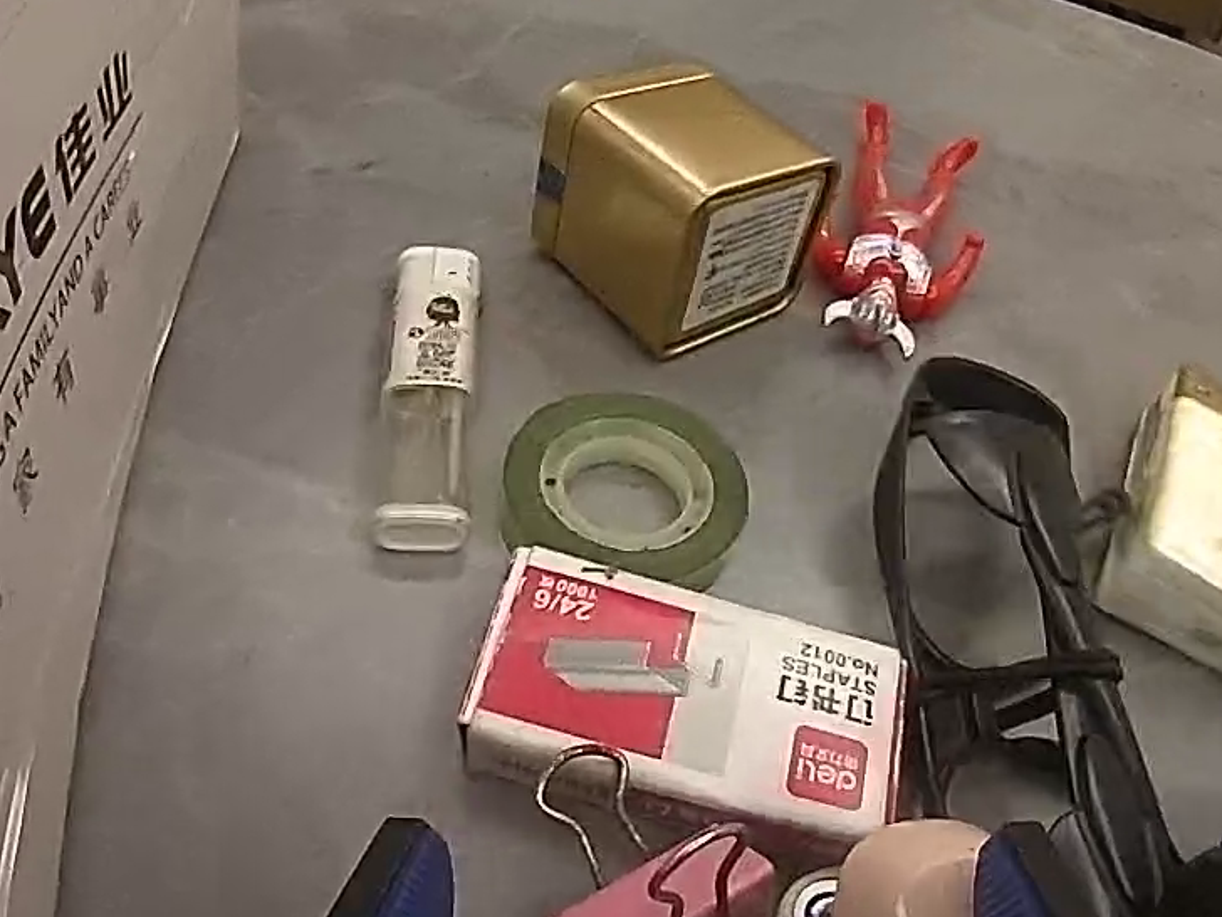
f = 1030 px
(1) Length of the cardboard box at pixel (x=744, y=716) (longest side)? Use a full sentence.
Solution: Along its longest axis, the cardboard box at pixel (x=744, y=716) measures 7.0 centimetres.
